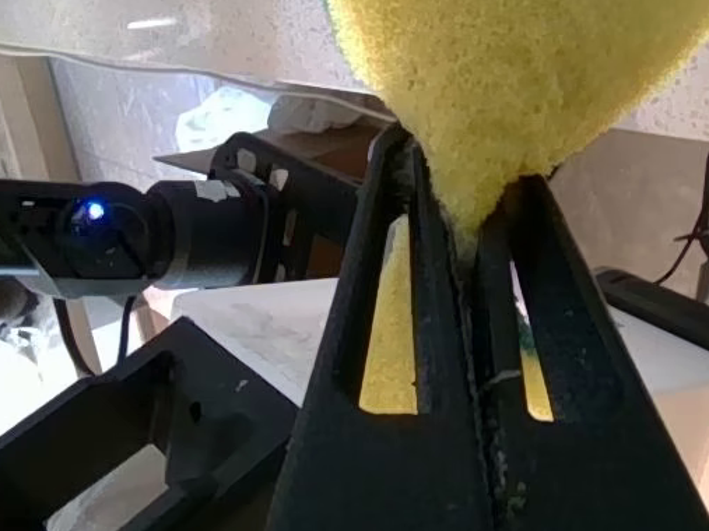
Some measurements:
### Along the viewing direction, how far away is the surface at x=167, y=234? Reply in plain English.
67.8 centimeters from the camera.

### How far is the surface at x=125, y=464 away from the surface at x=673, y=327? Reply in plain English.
Roughly 29.6 centimeters in a straight line.

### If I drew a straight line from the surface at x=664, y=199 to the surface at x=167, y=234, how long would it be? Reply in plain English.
Around 83.1 centimeters, point to point.

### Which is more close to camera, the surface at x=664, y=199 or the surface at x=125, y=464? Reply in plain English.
The surface at x=125, y=464 sits closer.

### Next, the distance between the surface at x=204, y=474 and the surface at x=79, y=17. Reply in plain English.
Around 72.8 centimeters, point to point.

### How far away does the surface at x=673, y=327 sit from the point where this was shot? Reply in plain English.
It's roughly 49.4 centimeters from the lens.

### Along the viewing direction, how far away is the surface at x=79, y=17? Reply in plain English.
Roughly 91.6 centimeters.

